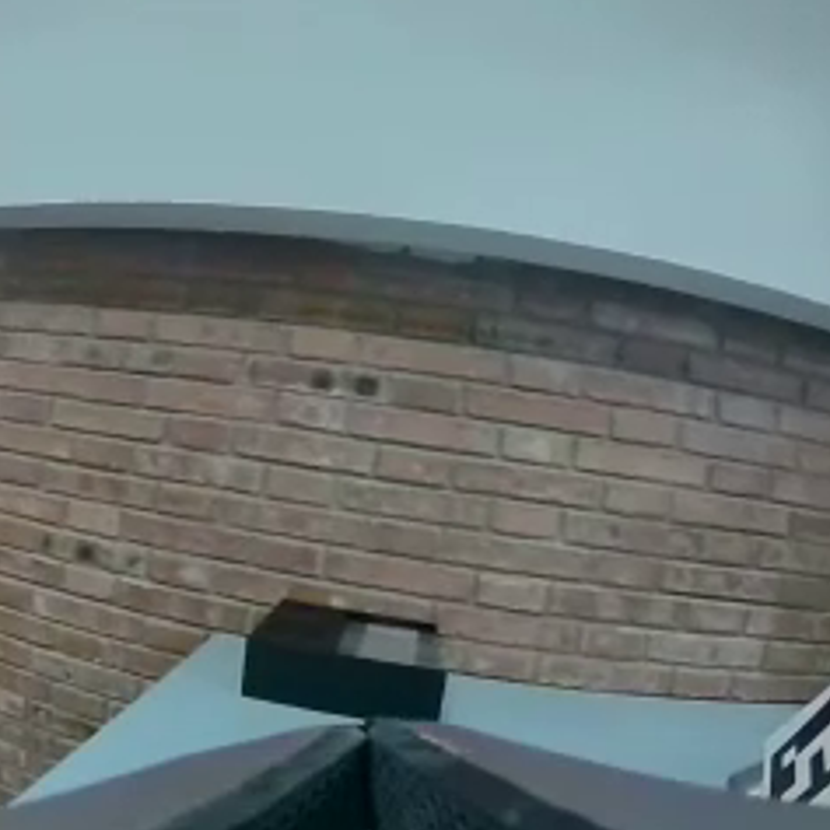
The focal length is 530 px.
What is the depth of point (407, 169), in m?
0.706
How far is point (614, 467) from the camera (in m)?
0.804
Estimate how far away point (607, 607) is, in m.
0.800
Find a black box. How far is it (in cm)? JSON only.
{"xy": [348, 663], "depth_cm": 62.3}
